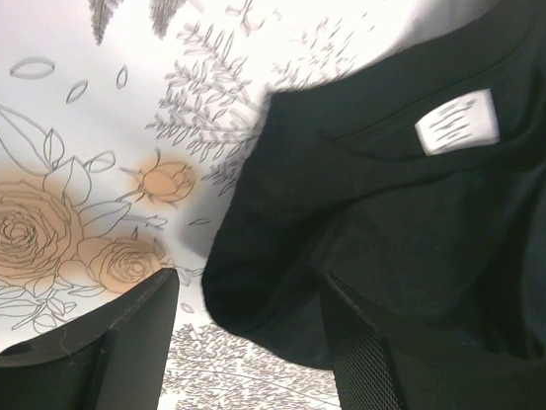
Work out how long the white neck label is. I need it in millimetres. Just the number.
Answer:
35
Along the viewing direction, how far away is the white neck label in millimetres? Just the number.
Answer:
166
